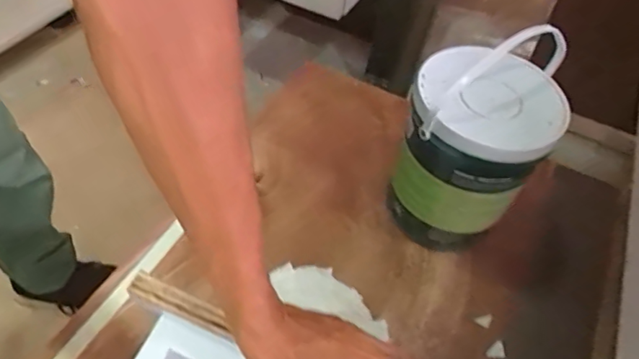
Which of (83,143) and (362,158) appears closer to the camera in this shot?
(362,158)

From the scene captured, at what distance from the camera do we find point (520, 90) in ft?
2.016

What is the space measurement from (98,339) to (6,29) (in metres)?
1.472

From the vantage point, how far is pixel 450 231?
65.8 centimetres

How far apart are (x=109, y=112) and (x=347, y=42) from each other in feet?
2.628

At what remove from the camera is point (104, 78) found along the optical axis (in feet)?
0.777

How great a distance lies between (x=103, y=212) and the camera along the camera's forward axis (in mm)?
1377

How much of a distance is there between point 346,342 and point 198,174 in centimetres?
18.2

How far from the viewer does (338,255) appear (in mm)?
668

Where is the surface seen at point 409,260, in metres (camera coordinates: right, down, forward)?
(0.124, 0.112, 0.679)

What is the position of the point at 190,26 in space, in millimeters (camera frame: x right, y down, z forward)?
(-58, -69, 222)

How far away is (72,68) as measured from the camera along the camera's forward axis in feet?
4.686

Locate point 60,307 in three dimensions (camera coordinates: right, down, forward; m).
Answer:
(-0.481, 0.238, 0.915)

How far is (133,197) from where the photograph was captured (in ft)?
4.515

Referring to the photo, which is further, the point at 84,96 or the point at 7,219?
the point at 84,96

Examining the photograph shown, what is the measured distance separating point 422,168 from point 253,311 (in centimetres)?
35.4

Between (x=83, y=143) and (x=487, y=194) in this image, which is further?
(x=83, y=143)

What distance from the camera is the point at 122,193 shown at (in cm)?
137.9

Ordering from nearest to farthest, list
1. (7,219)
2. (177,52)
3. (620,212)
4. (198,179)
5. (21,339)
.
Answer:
(177,52) < (198,179) < (7,219) < (620,212) < (21,339)

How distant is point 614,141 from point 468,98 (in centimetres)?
128.4

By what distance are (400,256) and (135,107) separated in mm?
510

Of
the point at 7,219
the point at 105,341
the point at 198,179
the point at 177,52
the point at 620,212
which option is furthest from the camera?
the point at 620,212

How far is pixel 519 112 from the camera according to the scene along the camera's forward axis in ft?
1.929
